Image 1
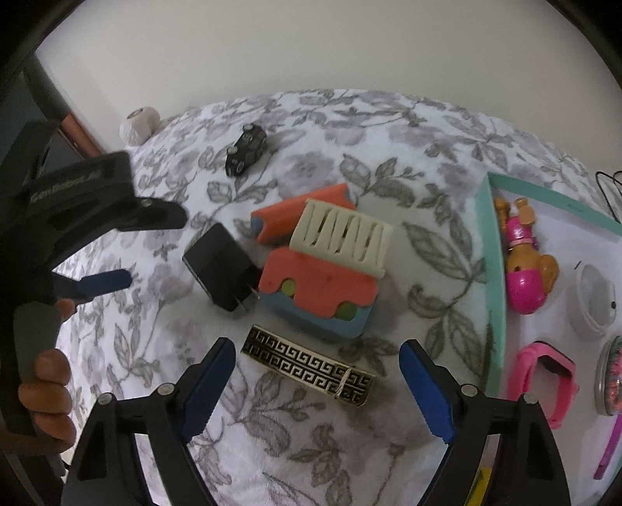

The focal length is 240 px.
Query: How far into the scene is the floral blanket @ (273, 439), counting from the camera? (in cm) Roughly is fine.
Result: It's 12 centimetres away.
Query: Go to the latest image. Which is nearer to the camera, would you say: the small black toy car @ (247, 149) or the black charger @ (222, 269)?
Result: The nearer one is the black charger.
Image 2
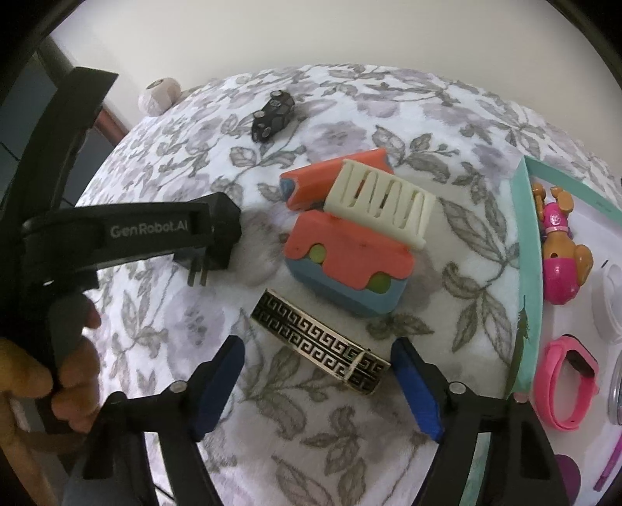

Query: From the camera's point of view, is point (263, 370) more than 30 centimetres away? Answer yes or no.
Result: No
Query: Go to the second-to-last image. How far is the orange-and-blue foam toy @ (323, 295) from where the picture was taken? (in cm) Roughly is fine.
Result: 13 centimetres, roughly.
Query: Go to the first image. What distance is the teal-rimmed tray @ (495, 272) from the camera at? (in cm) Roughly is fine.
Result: 12 centimetres, roughly.
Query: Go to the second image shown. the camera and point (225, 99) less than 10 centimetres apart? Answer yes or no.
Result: No
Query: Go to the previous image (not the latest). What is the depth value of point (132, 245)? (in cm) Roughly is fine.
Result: Close to 24 centimetres.
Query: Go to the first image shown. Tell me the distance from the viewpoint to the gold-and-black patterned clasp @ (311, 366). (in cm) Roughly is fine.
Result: I'd estimate 13 centimetres.
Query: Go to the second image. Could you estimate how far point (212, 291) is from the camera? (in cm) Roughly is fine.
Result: Roughly 16 centimetres.
